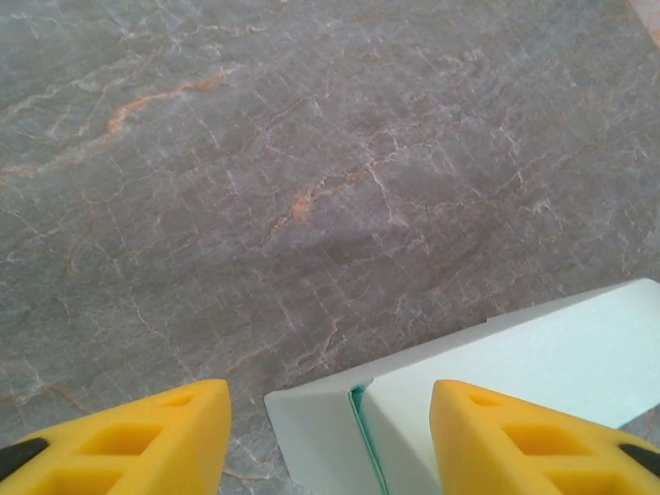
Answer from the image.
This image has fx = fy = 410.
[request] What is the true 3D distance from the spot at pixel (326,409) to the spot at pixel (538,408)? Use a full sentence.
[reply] The distance from the spot at pixel (326,409) to the spot at pixel (538,408) is 2.8 inches.
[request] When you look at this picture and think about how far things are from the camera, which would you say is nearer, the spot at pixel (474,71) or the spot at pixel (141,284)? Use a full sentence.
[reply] Of the spot at pixel (474,71) and the spot at pixel (141,284), the shallower in depth is the spot at pixel (141,284).
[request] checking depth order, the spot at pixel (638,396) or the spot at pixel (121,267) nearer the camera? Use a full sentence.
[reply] When the spot at pixel (638,396) and the spot at pixel (121,267) are compared by distance to the camera, the closer is the spot at pixel (638,396).
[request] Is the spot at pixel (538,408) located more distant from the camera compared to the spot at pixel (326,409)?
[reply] No
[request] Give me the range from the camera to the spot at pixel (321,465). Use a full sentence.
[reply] The spot at pixel (321,465) sits 5.9 inches from the camera.
